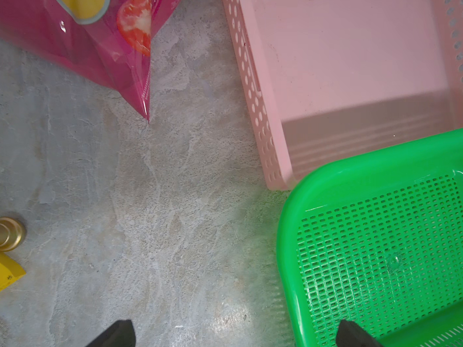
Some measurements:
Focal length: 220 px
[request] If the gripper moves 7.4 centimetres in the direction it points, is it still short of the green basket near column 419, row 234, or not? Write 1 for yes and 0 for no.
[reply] 1
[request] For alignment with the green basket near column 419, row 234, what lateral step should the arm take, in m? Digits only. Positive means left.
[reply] -0.246
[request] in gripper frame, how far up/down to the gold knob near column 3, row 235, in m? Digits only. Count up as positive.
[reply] -0.026
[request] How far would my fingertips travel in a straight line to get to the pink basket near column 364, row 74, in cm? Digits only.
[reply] 33.6
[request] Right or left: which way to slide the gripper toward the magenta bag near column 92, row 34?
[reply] left
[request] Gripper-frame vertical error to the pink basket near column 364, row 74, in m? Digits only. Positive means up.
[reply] 0.097
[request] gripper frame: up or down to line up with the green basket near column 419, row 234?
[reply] down
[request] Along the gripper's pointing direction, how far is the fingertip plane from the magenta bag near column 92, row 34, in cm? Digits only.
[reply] 12.1
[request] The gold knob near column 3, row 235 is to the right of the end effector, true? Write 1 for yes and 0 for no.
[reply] 0
